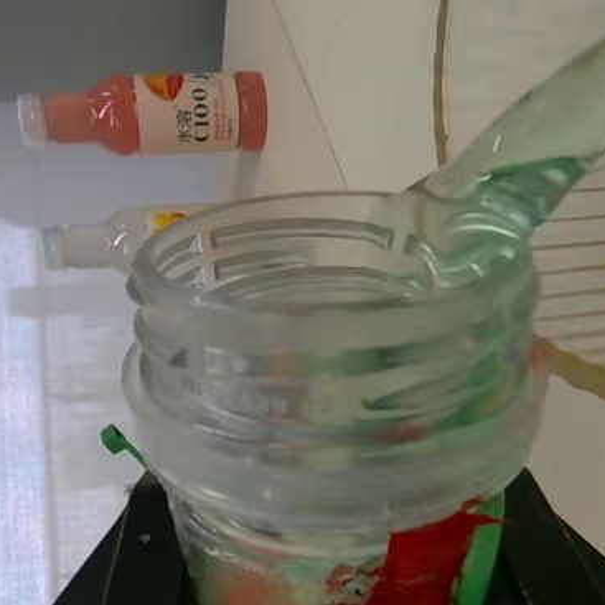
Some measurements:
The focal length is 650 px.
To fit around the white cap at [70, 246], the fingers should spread 4 centimeters.
